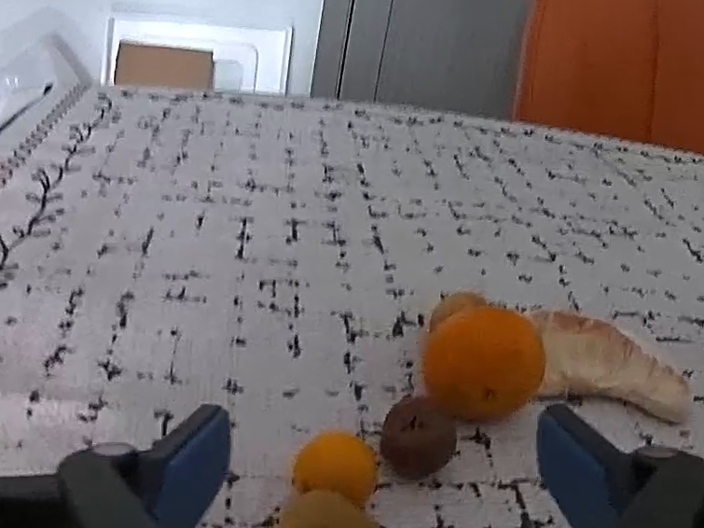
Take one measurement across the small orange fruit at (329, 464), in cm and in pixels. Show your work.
Physical size: about 2.4 cm
Opposite edges: (296, 457), (377, 474)
Apparent size = sqrt((377 - 296)^2 + (474 - 457)^2) = 83 px
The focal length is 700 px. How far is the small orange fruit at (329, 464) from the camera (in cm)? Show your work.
Depth = focal length * physical size / apparent size = 700 * 2.4 / 83 = 20.2 cm
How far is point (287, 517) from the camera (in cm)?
17.2
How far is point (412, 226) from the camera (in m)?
0.362
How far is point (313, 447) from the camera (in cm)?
19.5
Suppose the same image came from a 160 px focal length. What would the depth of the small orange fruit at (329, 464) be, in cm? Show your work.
Depth = focal length * physical size / apparent size = 160 * 2.4 / 83 = 4.6 cm
